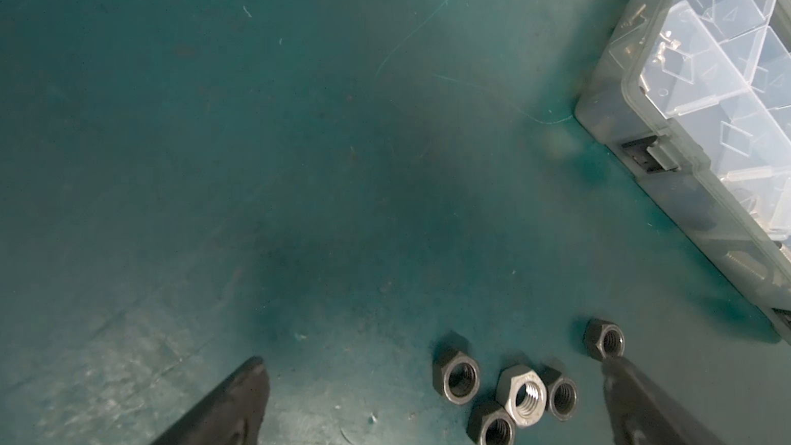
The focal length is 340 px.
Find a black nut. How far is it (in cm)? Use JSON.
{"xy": [560, 387], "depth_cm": 19.1}
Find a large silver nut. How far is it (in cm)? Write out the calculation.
Position in the image: (519, 393)
Opposite edges: (504, 409), (541, 379)
Size in pixels = sqrt((541 - 504)^2 + (409 - 379)^2) = 48 px
Real size: about 2.4 cm
Distance = focal length * real size / size in pixels = 340 * 2.4 / 48 = 17.0 cm
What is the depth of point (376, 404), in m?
0.16
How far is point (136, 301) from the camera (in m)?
0.13
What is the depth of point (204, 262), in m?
0.14
